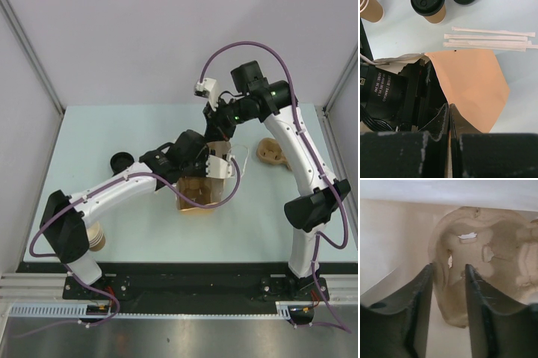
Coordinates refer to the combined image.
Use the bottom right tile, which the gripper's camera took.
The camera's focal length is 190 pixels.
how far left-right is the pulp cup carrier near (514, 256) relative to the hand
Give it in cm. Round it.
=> 5 cm right
